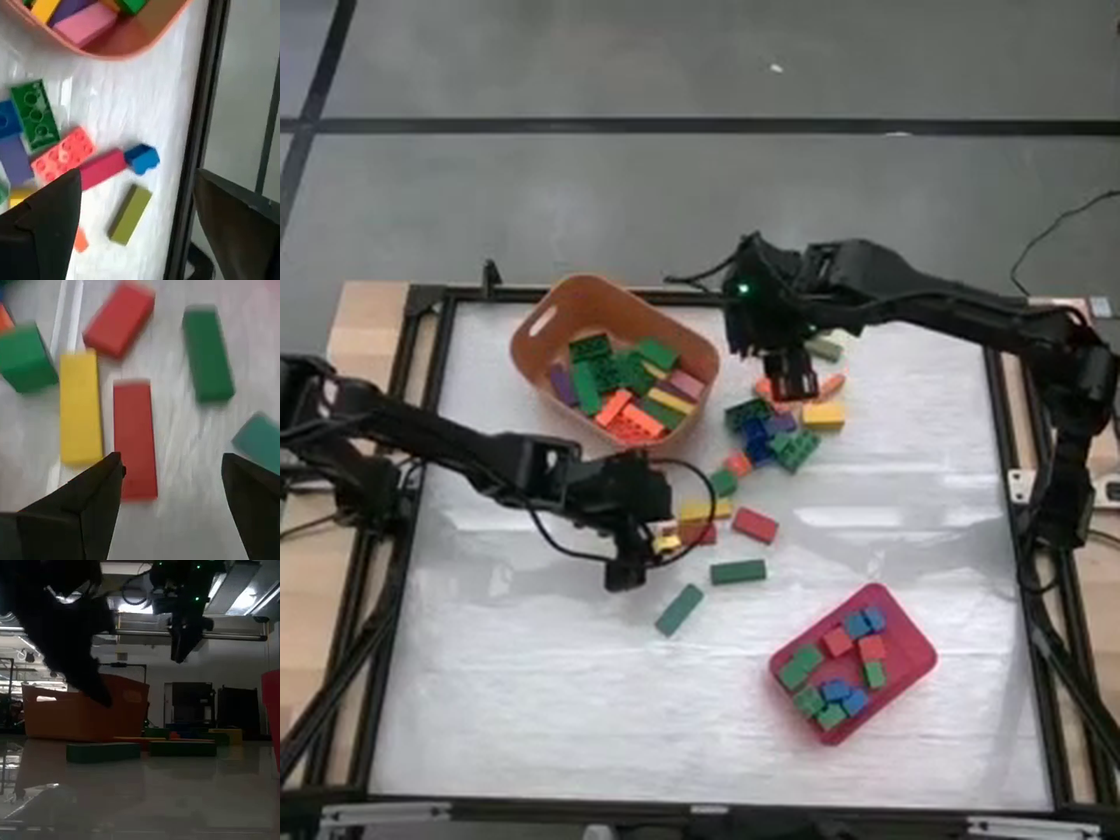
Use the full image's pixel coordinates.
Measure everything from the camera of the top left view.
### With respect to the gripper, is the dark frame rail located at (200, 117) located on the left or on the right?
right

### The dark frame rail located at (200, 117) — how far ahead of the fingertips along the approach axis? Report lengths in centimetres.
21.4

